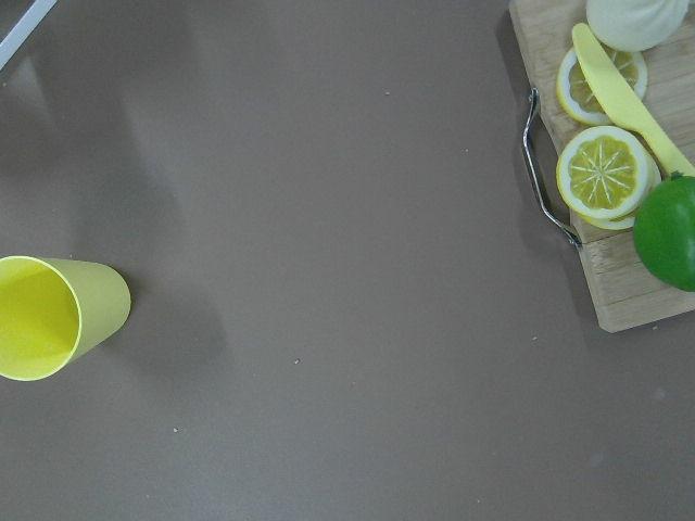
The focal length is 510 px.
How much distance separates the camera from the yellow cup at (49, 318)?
0.36 m

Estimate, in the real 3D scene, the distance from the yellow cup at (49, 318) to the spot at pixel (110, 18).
0.22 m

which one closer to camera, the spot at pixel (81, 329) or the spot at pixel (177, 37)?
the spot at pixel (81, 329)

